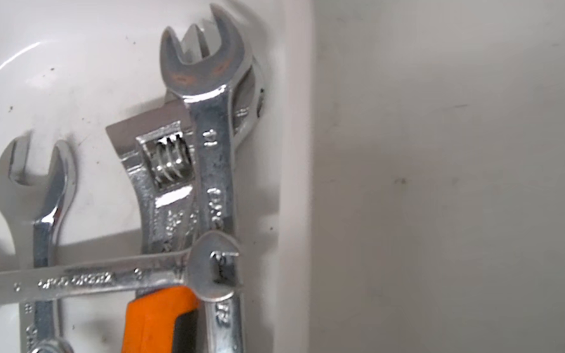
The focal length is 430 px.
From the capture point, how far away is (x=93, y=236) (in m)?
0.16

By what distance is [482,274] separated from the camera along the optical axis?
132 mm

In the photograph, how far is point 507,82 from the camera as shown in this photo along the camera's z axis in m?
0.14

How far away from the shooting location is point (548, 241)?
130 mm

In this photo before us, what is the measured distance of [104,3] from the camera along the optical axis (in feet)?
0.52

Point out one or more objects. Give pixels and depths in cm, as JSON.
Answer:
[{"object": "long wrench", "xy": [218, 147], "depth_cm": 14.0}, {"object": "orange-handled adjustable wrench", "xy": [155, 339], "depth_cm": 13.6}, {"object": "small wrench", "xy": [78, 284], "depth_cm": 14.6}]

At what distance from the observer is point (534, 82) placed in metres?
0.14

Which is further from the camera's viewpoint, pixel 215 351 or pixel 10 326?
pixel 10 326

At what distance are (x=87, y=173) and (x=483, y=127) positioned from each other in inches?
5.54

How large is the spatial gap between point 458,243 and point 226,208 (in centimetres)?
7.4

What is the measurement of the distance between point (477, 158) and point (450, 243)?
0.03 meters

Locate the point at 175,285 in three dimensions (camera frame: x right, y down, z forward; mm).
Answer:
(-34, 32, 138)

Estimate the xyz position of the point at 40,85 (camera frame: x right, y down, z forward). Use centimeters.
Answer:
(-9.6, -3.4, 16.7)

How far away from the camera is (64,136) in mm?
164

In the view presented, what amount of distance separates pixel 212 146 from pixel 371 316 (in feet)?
0.23

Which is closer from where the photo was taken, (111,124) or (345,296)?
(345,296)

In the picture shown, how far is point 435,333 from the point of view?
0.13 meters
